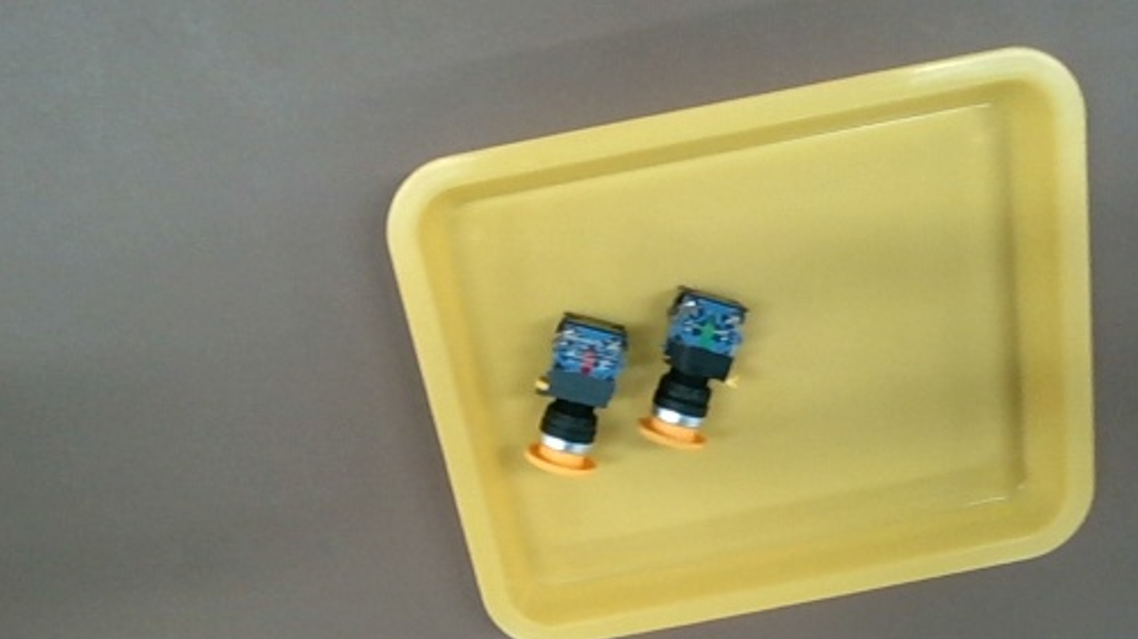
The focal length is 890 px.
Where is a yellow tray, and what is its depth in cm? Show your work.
Location: (892, 217)
Endpoints: (435, 416), (1086, 289)
Span in pixels = sqrt((1086 - 435)^2 + (416 - 289)^2) = 663 px
True span ≈ 33.9 cm
Distance = focal length * true span / span in pixels = 890 * 33.9 / 663 = 45.5 cm
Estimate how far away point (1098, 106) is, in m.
0.44
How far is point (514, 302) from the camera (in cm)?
46.4
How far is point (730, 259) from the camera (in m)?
0.46
